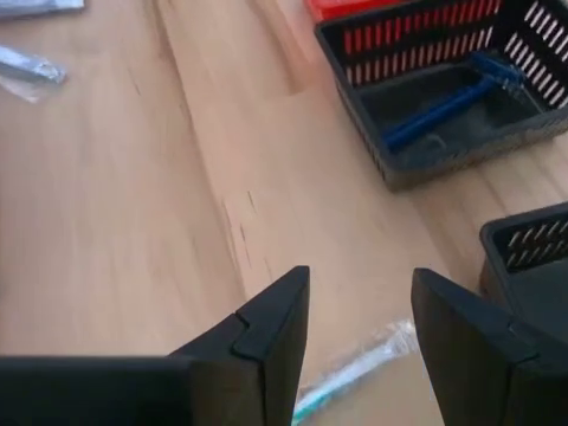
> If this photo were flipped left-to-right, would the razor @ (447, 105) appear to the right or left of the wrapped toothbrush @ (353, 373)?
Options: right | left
left
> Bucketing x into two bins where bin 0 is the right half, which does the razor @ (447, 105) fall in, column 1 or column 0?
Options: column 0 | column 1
column 0
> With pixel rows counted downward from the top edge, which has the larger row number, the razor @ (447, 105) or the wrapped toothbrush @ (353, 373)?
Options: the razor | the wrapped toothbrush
the wrapped toothbrush
